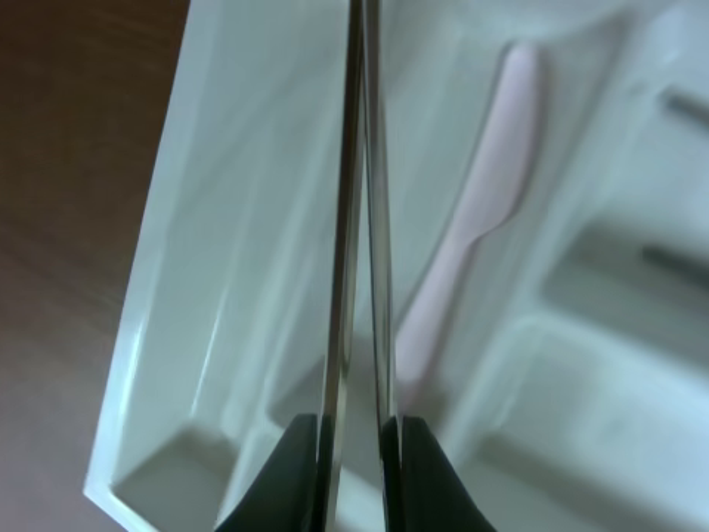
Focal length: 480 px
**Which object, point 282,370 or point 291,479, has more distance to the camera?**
point 282,370

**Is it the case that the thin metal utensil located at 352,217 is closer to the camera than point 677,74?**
nope

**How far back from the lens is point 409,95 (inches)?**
9 inches

